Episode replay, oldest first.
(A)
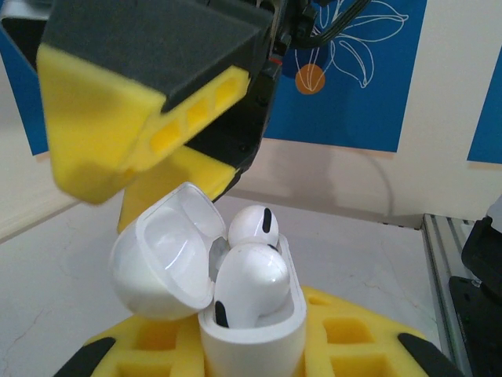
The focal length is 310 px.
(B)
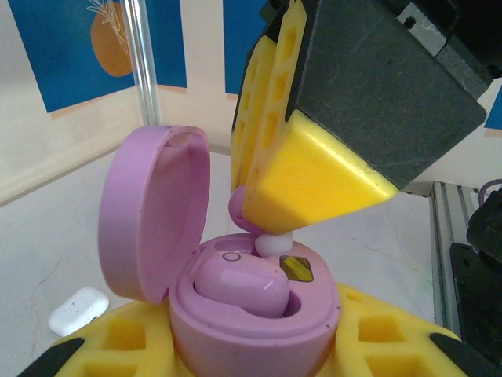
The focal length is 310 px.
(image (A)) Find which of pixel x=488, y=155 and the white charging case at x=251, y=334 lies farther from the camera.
pixel x=488, y=155
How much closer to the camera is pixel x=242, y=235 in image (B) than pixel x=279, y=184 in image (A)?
654 mm
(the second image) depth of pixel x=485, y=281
357 mm
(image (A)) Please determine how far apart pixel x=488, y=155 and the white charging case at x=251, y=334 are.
684 mm
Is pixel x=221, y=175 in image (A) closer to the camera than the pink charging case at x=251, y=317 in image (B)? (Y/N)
N
